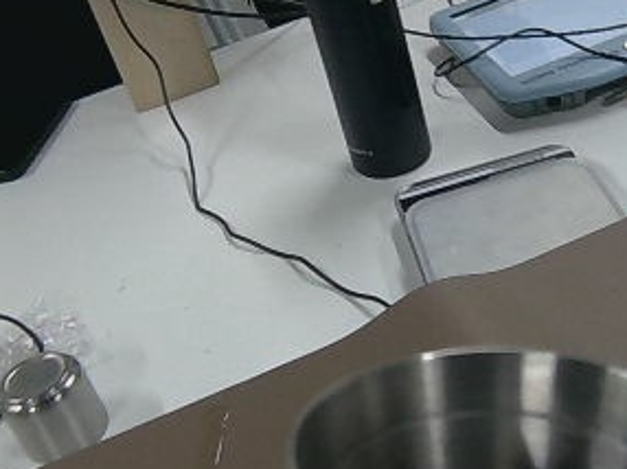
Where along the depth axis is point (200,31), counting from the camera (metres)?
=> Estimated at 1.059 m.
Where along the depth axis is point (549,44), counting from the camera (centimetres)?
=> 90.8 cm.
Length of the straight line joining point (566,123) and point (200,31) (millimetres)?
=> I'd say 404 mm.
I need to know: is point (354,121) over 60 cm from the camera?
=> yep
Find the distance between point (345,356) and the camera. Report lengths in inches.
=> The depth is 20.6 in.
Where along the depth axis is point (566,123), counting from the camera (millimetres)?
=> Looks like 852 mm.
